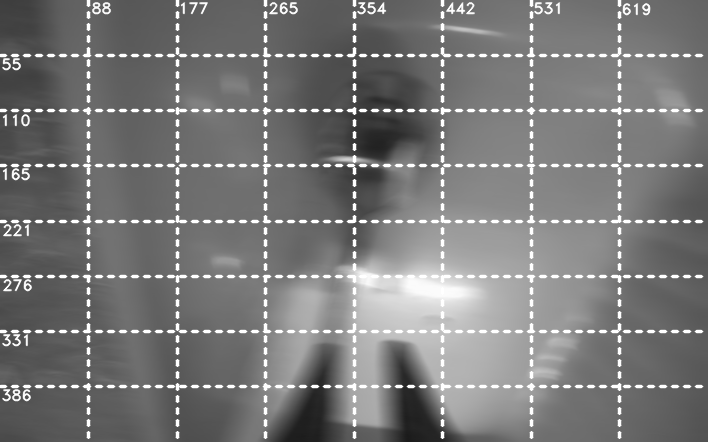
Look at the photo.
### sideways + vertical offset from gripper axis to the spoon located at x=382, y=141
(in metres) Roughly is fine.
0.01 metres to the right and 0.07 metres up, then it's aligned.

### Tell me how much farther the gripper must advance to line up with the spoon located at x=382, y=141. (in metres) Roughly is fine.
0.02 metres.

